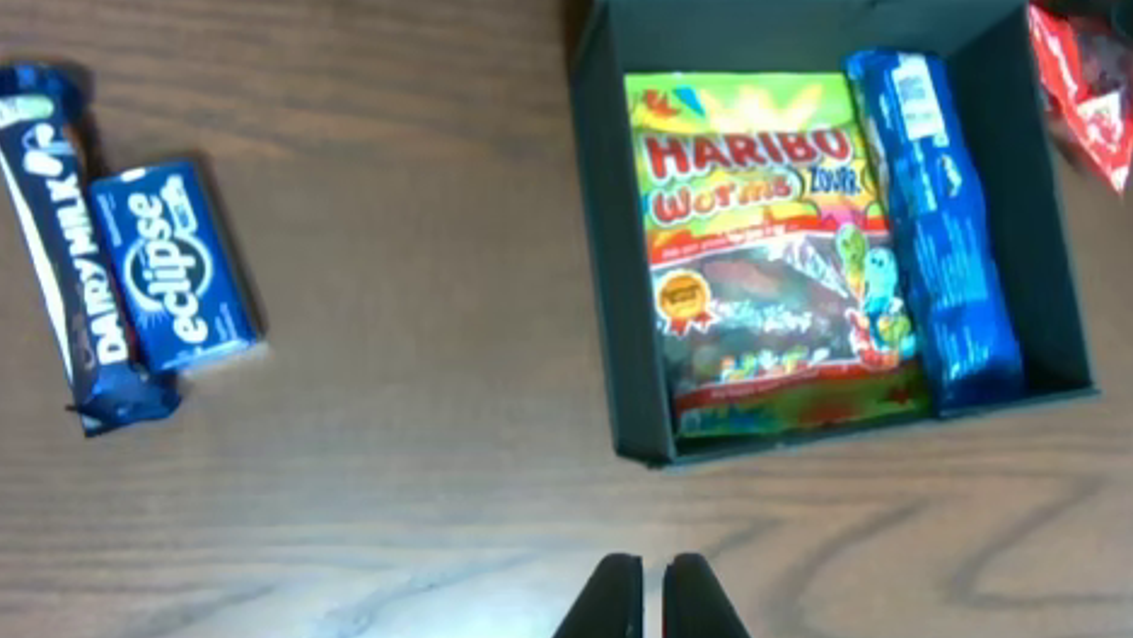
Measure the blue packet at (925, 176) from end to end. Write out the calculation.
Real size ≈ 17.0 cm
Edges: (893, 51), (985, 404)
Size in the image = √((985 − 893)² + (404 − 51)²) = 365 px
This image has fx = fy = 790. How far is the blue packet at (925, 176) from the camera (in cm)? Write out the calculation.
Depth = focal length × real size ÷ size in the image = 790 × 17.0 ÷ 365 = 36.8 cm
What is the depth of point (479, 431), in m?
0.348
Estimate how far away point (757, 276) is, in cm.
36.0
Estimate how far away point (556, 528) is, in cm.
35.2
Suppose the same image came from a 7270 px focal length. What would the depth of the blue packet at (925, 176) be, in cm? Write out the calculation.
Depth = focal length × real size ÷ size in the image = 7270 × 17.0 ÷ 365 = 338.6 cm
